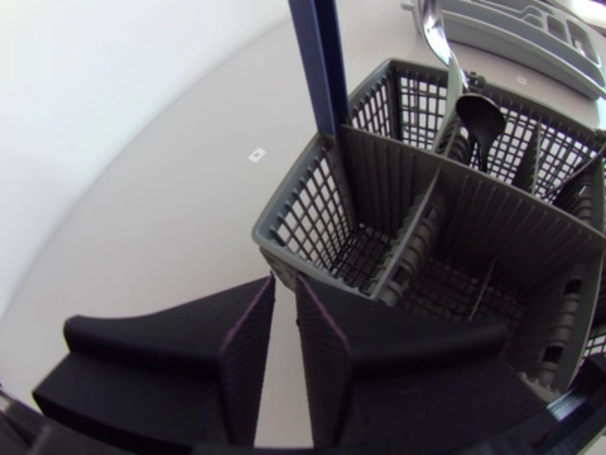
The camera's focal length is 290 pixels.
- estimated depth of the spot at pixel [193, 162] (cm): 34.6
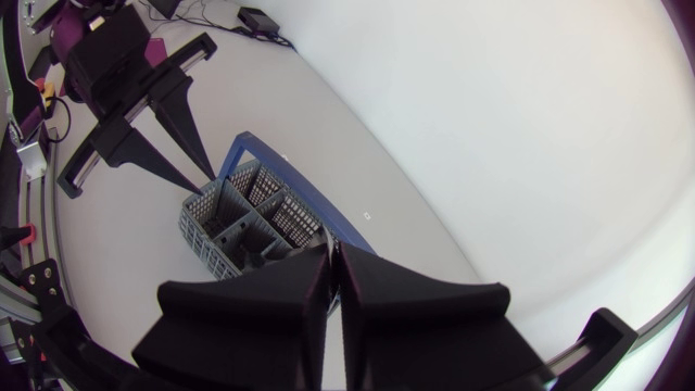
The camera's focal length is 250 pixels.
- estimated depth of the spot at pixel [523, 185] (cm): 54.5
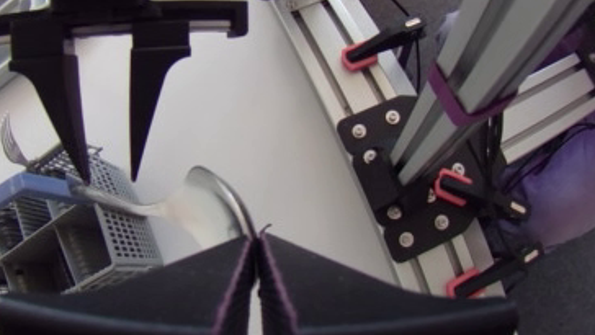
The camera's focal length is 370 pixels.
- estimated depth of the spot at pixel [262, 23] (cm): 47.5
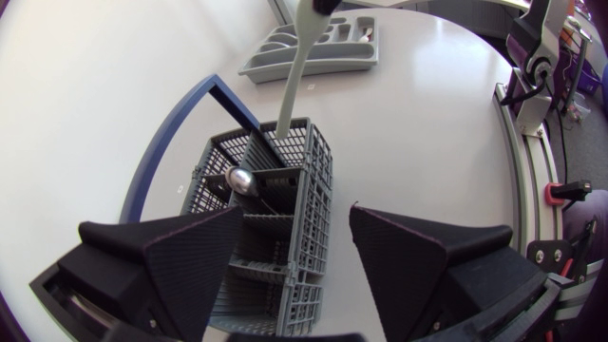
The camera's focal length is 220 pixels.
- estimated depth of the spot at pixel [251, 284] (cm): 20.7
